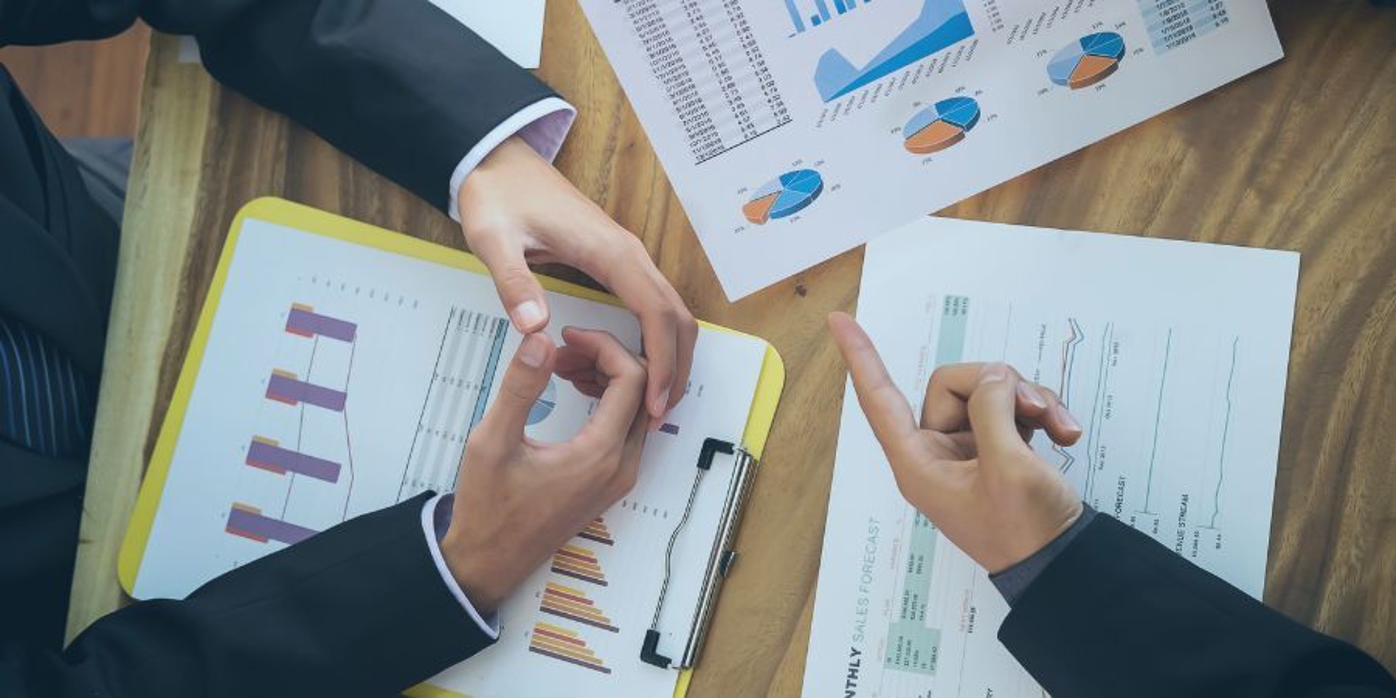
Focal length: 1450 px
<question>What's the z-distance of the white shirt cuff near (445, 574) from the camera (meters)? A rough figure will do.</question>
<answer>0.70m</answer>
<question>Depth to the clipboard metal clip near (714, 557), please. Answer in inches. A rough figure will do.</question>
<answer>28in</answer>
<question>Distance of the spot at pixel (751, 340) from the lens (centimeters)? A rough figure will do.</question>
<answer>73cm</answer>
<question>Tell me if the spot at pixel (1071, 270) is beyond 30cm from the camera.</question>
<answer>Yes</answer>
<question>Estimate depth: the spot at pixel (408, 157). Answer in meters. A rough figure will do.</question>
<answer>0.72m</answer>
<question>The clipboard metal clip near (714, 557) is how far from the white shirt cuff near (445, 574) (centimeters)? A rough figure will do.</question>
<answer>13cm</answer>
